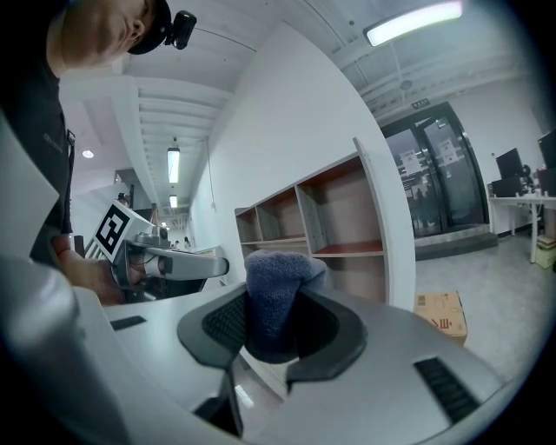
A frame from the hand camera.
Question: Which lies at a shorter distance from the camera: the surface at column 222, row 296 or the surface at column 364, row 116?
Answer: The surface at column 222, row 296

Question: Let me know the depth of the surface at column 252, row 183. Answer in centimeters.
Answer: About 99.4 centimeters

Question: Estimate the true distance between the surface at column 222, row 296 and the cloth at column 276, row 279. Answer in centimeters.
Answer: About 3.9 centimeters

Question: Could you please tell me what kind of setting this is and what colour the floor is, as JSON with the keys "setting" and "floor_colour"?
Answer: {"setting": "indoor office or workshop-like room", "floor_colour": "grey"}

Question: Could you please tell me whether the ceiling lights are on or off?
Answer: They are on.

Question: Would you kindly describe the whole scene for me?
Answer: A gripper in the foreground is holding a soft, bluish-grey cloth in a bright indoor room with white walls. Behind it is a shelving unit with open compartments, with a cardboard box on the floor and dark-framed glass doors to the right. On the left, a person in dark clothing and a cap is beside a device bearing a black-and-white square marker.

Question: Who's farther from the camera here, the cloth at column 276, row 279 or the surface at column 209, row 220?
Answer: The surface at column 209, row 220

